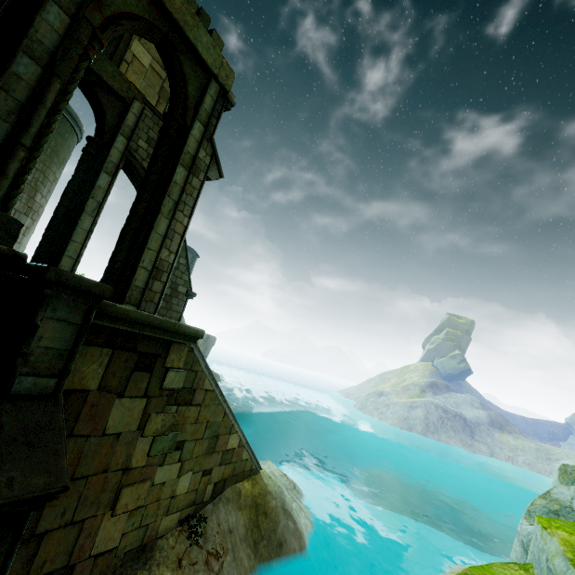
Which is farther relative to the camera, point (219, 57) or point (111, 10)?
point (219, 57)

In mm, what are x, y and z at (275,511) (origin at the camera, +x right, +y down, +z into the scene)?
(-343, 6340, 8348)

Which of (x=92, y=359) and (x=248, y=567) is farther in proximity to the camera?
(x=248, y=567)

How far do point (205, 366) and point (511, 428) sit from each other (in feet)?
177

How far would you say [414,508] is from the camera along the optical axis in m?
27.4

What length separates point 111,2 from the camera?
6.22m

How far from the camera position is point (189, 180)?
27.5 feet

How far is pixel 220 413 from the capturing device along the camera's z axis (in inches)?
286

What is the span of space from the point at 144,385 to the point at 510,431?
5373 cm

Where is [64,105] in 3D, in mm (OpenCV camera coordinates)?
(-4381, -3571, 5837)

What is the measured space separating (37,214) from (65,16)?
10.6 m

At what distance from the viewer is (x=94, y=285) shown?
3.79 meters

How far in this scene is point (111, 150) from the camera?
402 inches

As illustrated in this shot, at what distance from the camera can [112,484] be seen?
504cm

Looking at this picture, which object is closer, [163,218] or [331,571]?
[163,218]

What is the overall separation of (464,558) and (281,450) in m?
31.8

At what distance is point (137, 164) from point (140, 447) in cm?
991

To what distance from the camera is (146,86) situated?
36.3ft

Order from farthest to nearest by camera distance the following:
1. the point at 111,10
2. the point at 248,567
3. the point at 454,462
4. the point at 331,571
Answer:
the point at 454,462, the point at 331,571, the point at 248,567, the point at 111,10

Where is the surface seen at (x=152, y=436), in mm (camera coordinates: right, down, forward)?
(-2543, 2811, 5564)

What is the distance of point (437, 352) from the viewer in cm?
6940

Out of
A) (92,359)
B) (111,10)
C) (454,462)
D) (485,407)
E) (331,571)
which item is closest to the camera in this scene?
(92,359)

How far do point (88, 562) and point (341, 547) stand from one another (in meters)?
8.03
